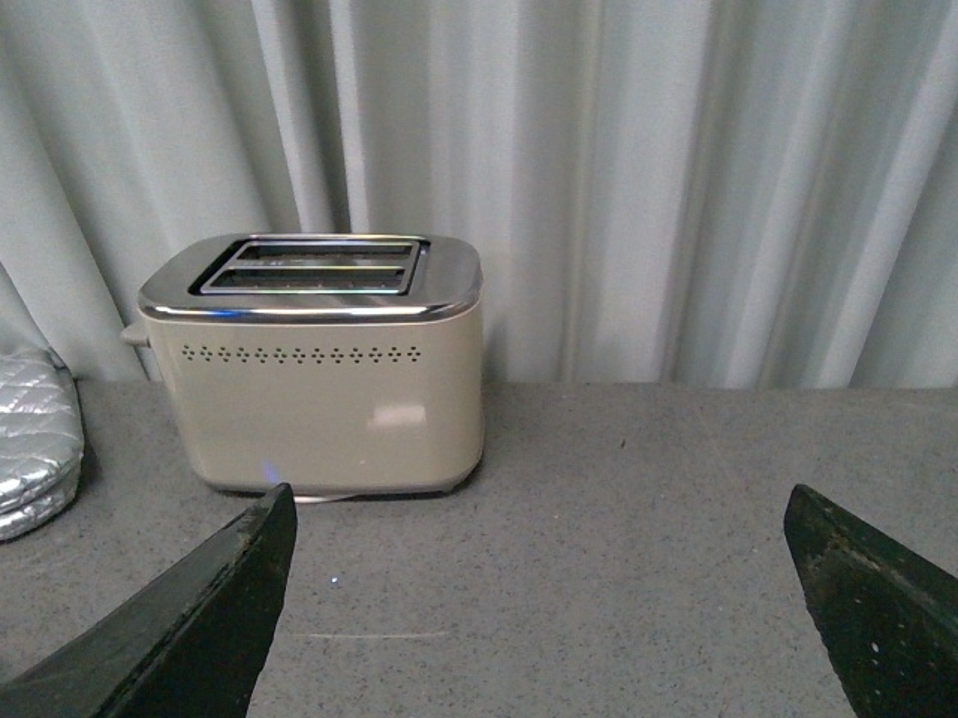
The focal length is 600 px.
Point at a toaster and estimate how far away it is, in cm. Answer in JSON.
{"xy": [321, 355], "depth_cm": 41.5}
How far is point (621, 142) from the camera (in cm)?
55.4
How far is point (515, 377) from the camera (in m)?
0.676
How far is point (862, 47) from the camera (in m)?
0.493
